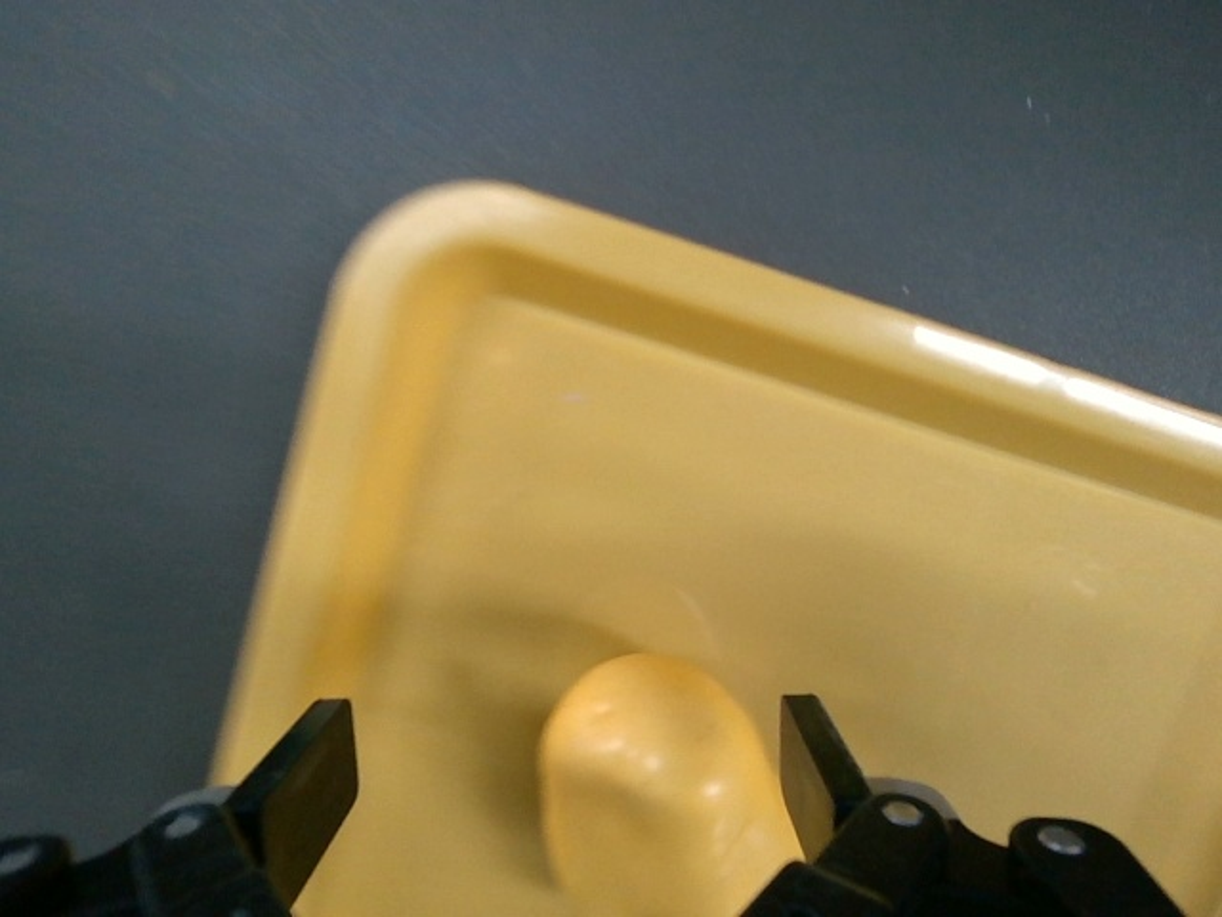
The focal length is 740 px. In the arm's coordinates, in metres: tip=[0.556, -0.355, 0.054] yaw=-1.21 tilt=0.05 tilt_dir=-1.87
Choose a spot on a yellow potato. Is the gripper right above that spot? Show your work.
Yellow potato: at (657, 772)
Going straight down, the gripper lands at: (573, 694)
Error right in the picture ≈ 0.021 m
Error up in the picture ≈ -0.012 m
Picture right, in the arm's axes = (cos(yaw), sin(yaw)) = (cos(-1.21), sin(-1.21)) = (0.353, -0.936)
Picture up, in the arm's axes = (-sin(yaw), cos(yaw)) = (0.936, 0.353)
Move = error right * picture right + error up * picture up = 0.021 * (0.353, -0.936) + (-0.012) * (0.936, 0.353) = (-0.004, -0.024) m
Goal = tip + move = (0.556, -0.355) + (-0.004, -0.024) = (0.552, -0.379) m
Distance to move = sqrt((-0.004)^2 + (-0.024)^2) = 0.024 m
Lined up (within 0.02 m)? 0.024 >= 0.02, so no
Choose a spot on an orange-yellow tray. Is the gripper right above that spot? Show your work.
Orange-yellow tray: at (575, 478)
Going straight down, the gripper lands at: (573, 694)
Error right in the picture ≈ 0.003 m
Error up in the picture ≈ 0.052 m
Picture right, in the arm's axes = (cos(yaw), sin(yaw)) = (cos(-1.21), sin(-1.21)) = (0.353, -0.936)
Picture up, in the arm's axes = (-sin(yaw), cos(yaw)) = (0.936, 0.353)
Move = error right * picture right + error up * picture up = 0.003 * (0.353, -0.936) + 0.052 * (0.936, 0.353) = (0.050, 0.016) m
Goal = tip + move = (0.556, -0.355) + (0.050, 0.016) = (0.606, -0.339) m
Distance to move = sqrt(0.050^2 + 0.016^2) = 0.052 m
Lined up (within 0.02 m)? 0.052 >= 0.02, so no
